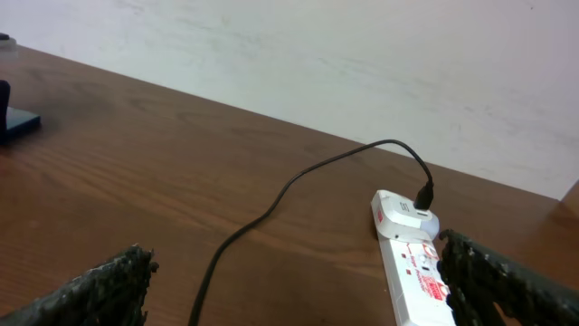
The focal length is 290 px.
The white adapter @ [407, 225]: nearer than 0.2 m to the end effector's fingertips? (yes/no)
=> No.
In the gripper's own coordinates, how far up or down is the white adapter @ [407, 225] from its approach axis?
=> Down 0.130 m.
